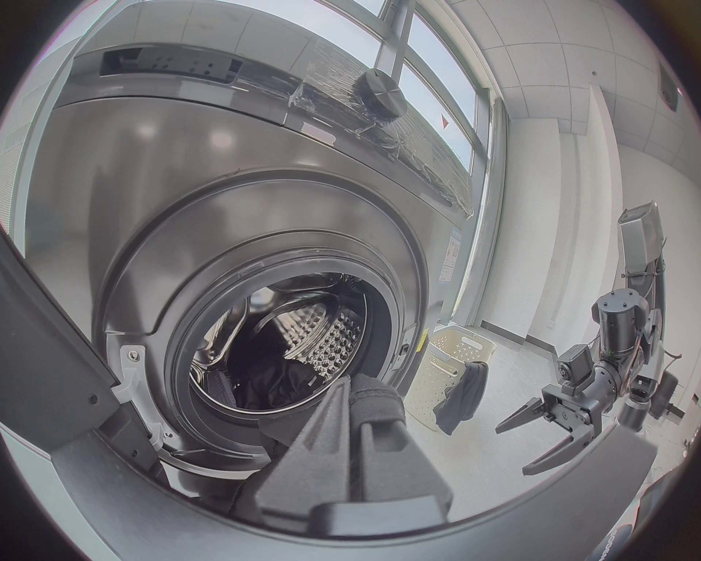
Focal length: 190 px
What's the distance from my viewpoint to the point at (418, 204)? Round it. 23 cm
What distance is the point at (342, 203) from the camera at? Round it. 18 cm
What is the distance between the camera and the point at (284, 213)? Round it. 15 cm
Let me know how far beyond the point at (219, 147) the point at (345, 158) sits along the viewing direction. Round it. 6 cm
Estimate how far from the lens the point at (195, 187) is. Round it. 10 cm
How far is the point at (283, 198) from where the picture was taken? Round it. 14 cm
